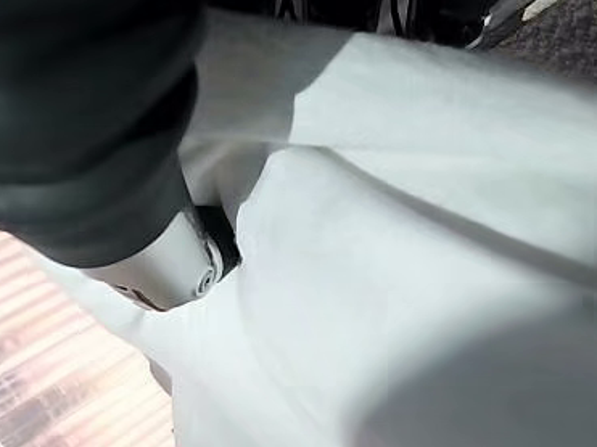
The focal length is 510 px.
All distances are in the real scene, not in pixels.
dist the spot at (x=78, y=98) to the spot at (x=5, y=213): 1 inch
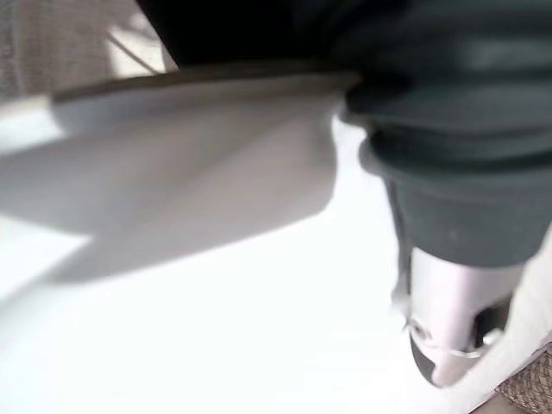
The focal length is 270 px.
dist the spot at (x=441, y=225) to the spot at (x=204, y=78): 3 inches
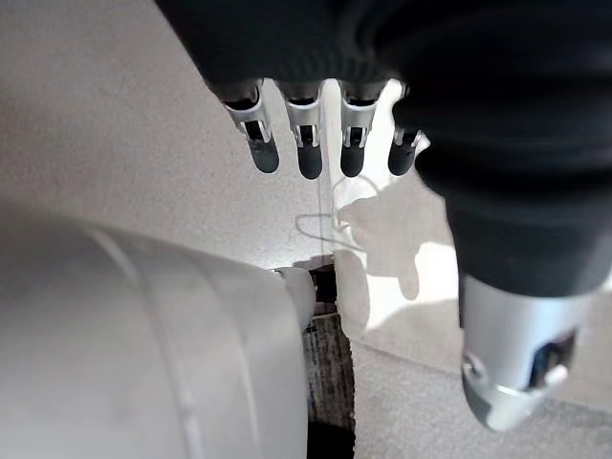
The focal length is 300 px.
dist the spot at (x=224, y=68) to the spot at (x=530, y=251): 3 inches
